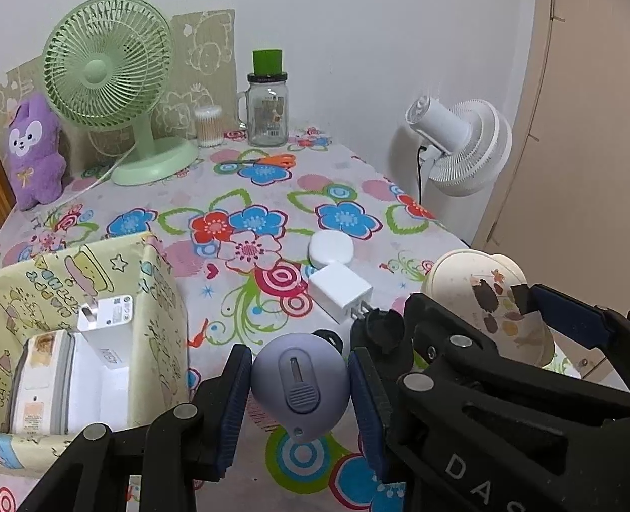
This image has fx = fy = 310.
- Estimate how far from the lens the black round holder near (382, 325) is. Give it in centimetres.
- Depth: 25.8 centimetres.
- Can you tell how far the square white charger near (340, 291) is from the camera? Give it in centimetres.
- Estimated at 26.3 centimetres.
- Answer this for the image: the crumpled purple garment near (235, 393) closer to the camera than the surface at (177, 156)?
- I don't see any crumpled purple garment in this image.
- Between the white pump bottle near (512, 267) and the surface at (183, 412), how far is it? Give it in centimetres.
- I can't tell, because I don't see any white pump bottle.
